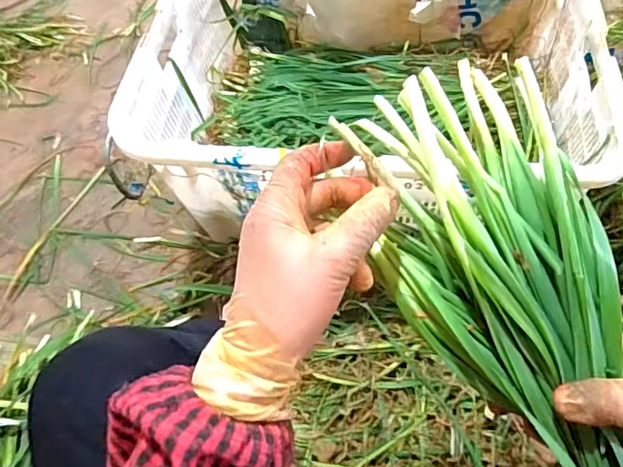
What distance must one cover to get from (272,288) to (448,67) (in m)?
0.782

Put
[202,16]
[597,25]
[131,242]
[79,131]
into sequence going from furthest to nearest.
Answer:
[79,131]
[131,242]
[202,16]
[597,25]

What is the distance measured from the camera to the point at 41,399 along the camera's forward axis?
0.459 metres

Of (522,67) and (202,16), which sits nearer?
(522,67)

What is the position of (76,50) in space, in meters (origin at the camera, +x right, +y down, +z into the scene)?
(-0.596, -0.472, 1.287)

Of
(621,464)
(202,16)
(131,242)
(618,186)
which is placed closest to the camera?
(621,464)

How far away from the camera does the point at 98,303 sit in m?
0.970

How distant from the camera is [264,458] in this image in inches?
9.82

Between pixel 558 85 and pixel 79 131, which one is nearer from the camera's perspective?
pixel 558 85

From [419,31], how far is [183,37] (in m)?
0.452

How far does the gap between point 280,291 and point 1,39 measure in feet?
4.513

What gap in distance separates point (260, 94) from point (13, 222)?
22.26 inches

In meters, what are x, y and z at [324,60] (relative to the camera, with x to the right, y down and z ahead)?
(0.028, -0.360, 0.989)

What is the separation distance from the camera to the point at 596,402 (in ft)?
0.879

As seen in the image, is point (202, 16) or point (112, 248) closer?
point (202, 16)

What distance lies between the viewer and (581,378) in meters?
0.282

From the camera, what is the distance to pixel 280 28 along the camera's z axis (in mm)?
987

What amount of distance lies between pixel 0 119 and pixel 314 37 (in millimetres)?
770

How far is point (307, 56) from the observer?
3.244ft

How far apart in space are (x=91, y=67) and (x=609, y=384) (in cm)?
132.1

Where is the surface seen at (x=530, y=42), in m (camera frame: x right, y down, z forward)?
(0.444, -0.387, 0.918)

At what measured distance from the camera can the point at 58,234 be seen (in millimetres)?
1023

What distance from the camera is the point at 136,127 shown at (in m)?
0.704
